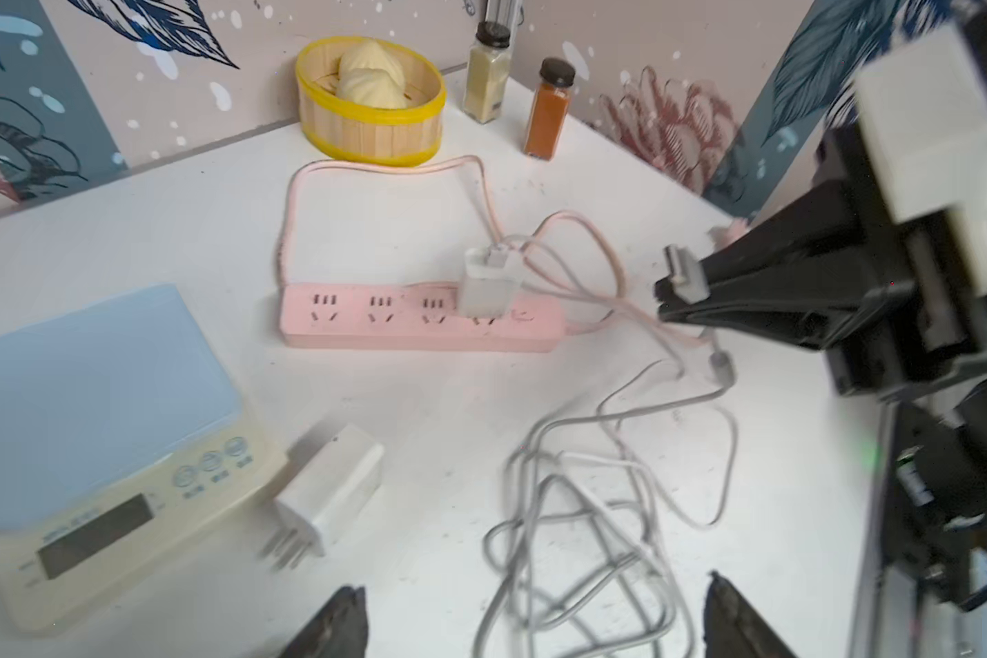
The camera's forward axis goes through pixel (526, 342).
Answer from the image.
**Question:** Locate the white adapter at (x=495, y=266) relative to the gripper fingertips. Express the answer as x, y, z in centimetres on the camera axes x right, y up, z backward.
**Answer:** (-2.4, 10.1, -25.3)

